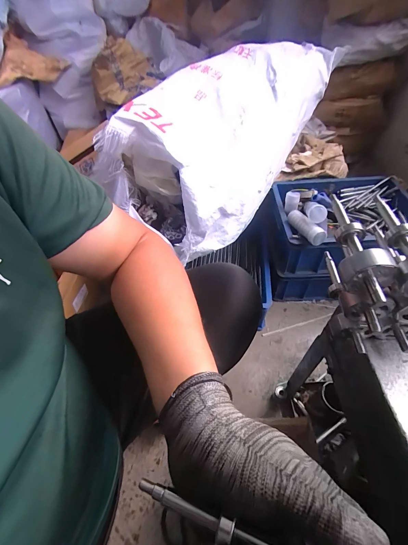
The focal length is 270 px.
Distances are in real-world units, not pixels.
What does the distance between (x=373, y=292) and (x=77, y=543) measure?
1.234ft

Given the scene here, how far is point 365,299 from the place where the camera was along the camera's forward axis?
0.294m

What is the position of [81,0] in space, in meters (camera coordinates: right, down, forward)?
(-0.538, -1.192, 1.179)

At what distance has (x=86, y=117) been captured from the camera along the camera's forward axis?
1415mm

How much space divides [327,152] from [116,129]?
73.5cm

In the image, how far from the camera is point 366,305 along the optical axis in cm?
30.1

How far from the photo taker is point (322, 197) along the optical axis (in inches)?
29.75

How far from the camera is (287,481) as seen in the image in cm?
15.5

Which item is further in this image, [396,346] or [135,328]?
[396,346]

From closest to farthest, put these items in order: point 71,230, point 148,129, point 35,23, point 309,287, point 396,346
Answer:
point 71,230, point 396,346, point 148,129, point 309,287, point 35,23

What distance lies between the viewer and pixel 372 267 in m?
0.258

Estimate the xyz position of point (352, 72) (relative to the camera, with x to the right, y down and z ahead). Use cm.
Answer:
(64.1, -86.2, 115.8)

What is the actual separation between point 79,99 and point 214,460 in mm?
1689

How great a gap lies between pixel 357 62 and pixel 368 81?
9.7cm

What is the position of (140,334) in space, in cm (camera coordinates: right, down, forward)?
(-7.0, 6.9, 29.7)

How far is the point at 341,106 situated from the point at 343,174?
607 mm

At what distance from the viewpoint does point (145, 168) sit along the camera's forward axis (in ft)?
2.113

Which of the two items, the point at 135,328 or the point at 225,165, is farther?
the point at 225,165

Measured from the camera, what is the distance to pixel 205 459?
0.566ft

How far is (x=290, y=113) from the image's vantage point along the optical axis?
2.738ft

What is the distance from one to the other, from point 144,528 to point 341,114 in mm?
1722

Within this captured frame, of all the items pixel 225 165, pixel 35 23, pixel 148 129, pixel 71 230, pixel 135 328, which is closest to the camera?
pixel 71 230
